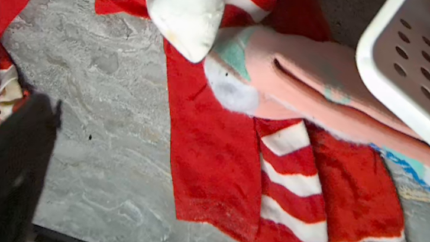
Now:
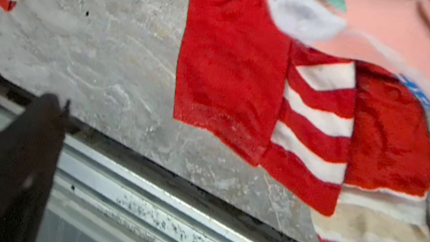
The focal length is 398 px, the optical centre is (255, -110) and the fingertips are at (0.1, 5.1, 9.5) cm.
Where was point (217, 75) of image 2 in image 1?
[205, 165]
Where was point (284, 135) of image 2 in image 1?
[271, 208]
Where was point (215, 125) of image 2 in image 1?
[212, 216]
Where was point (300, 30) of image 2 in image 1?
[232, 104]
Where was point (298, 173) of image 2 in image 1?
out of view
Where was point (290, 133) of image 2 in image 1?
[275, 205]
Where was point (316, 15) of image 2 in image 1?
[236, 88]
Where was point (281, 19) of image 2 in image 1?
[221, 98]
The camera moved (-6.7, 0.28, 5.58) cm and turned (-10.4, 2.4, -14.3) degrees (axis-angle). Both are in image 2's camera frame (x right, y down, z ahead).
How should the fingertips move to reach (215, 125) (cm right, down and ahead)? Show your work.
In image 1: (212, 216)
Lens distortion: small, but non-square pixels can throw off triangulation
Estimated depth ≈ 28.1 cm
Right of the camera ≈ -2.9 cm
Down from the camera ≈ 15.5 cm
From the fingertips = (right, down, depth) - fingertips = (-2.9, 15.5, 28.1) - (0.1, 5.1, 9.5) = (-3.0, 10.4, 18.6) cm
Is that point where the fingertips would close? no
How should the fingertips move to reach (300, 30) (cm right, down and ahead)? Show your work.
In image 1: (232, 104)
Lens distortion: small
Without the rotation = (232, 104) rotated by (10.4, -2.4, 14.3) degrees = (178, 7)
Parallax in x = 178 - 300 = -122 px
Pixels from centre = 178 - 255 = -77 px
Depth = (focal length · move right - pixels from centre · move ahead) / parallax = (398 · (-6.7) - (-77) · 5.58) / (-122) = (-2666.6 - (-429.66)) / (-122) = -2236.94 / (-122) = 18.3 cm
Right of the camera ≈ 2.1 cm
Down from the camera ≈ 6.0 cm
From the fingertips = (right, down, depth) - fingertips = (2.1, 6.0, 18.3) - (0.1, 5.1, 9.5) = (2.0, 0.9, 8.8) cm
Is that point where the fingertips would close? no
